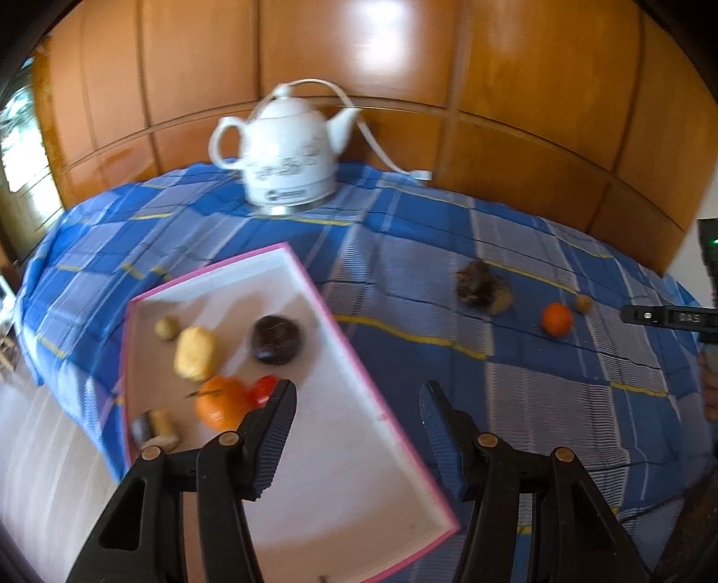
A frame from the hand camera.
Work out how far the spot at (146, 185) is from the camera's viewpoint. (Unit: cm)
51.3cm from the camera.
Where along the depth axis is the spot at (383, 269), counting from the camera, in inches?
I'd estimate 11.8in.
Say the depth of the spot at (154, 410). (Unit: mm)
176mm or so.
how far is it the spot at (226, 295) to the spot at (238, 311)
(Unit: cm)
Looks like 3.0cm.
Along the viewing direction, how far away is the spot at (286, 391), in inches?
It's 4.2in away.
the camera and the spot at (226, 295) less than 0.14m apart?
no
